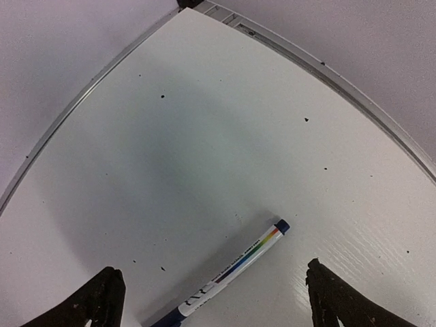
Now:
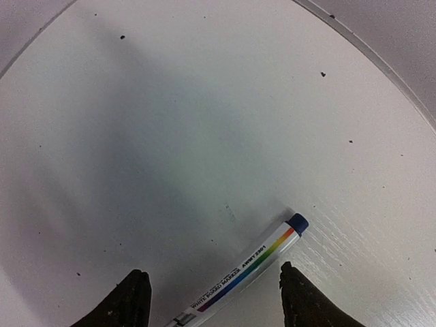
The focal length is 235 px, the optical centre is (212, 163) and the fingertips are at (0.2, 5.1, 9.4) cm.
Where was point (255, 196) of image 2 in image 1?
[254, 207]
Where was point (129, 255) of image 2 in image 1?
[171, 247]
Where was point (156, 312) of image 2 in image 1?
[187, 285]
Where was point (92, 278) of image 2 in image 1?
[145, 264]
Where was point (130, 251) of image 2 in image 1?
[173, 244]
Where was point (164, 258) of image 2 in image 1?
[194, 248]
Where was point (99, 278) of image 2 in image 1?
[150, 263]
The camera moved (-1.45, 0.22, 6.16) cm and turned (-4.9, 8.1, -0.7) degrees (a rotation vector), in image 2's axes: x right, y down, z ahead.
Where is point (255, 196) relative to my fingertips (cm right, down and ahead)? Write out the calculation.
Match in image 1: (254, 207)
Lens distortion: small
Corrected for the turn = (254, 207) rotated by (4.9, -8.1, 0.7) degrees = (220, 186)
Shift in x = 220 − 255 = -35 px
Pixels from centre = 220 − 212 = 8 px
Depth = (focal length × move right − pixels from centre × move ahead) ÷ shift = (235 × (-1.45) − 8 × 6.16) ÷ (-35) = (-340.75 − 49.28) ÷ (-35) = -390.03 ÷ (-35) = 11.1 cm
Right of the camera = (x − centre x) × depth ÷ focal length = (255 − 212) × 11.1 ÷ 235 = 2.0 cm
Down from the camera = (y − centre y) × depth ÷ focal length = (196 − 163) × 11.1 ÷ 235 = 1.6 cm
Offset = (right, down, depth) − fingertips = (2.0, 1.6, 11.1) − (0.2, 5.1, 9.4) = (1.8, -3.5, 1.7) cm
If I closed now, would that point be between the fingertips? no
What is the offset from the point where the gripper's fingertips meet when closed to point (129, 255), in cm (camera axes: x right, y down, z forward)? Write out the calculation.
Match in image 1: (171, 247)
Lens distortion: too large to triangulate
Depth by eye ≈ 10.6 cm
Right of the camera ≈ -4.2 cm
Down from the camera ≈ 4.5 cm
Offset = (right, down, depth) − fingertips = (-4.2, 4.5, 10.6) − (0.2, 5.1, 9.4) = (-4.4, -0.6, 1.2) cm
If I closed now, would that point be between the fingertips? maybe
